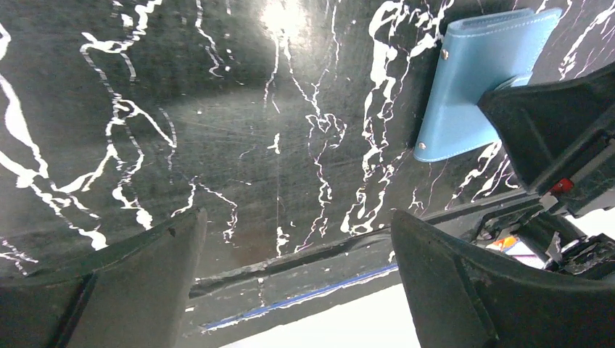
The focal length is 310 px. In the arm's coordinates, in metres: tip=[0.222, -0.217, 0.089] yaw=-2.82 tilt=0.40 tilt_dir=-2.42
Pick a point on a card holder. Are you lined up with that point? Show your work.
Card holder: at (492, 43)
Going straight down, the gripper lands at: (257, 135)
Error right in the picture ~ 0.151 m
Error up in the picture ~ 0.046 m
Picture right, in the arm's axes = (cos(yaw), sin(yaw)) = (cos(-2.82), sin(-2.82)) = (-0.949, -0.316)
Picture up, in the arm's axes = (-sin(yaw), cos(yaw)) = (0.316, -0.949)
Move = error right * picture right + error up * picture up = 0.151 * (-0.949, -0.316) + 0.046 * (0.316, -0.949) = (-0.129, -0.091) m
Goal = tip + move = (0.222, -0.217) + (-0.129, -0.091) = (0.093, -0.308) m
Distance to move = sqrt((-0.129)**2 + (-0.091)**2) = 0.158 m
Lined up (within 0.02 m)? 0.158 >= 0.02, so no
